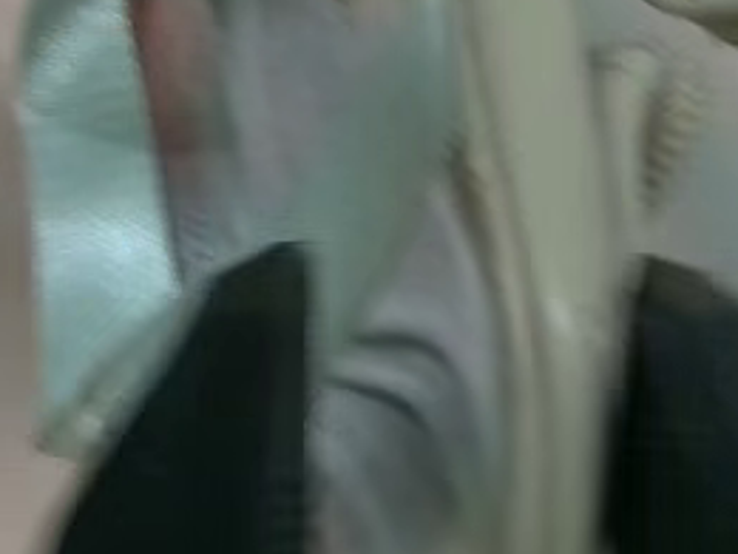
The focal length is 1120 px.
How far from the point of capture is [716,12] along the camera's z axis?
0.116 metres

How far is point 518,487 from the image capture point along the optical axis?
7.8 cm

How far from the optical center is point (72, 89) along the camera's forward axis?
20.7 cm

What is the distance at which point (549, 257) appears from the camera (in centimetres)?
8.1

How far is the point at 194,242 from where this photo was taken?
0.176m

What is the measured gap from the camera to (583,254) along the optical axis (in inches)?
3.21

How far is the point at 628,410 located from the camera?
0.258 ft

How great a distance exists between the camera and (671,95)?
4.15 inches

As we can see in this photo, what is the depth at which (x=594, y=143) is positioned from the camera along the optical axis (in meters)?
0.088
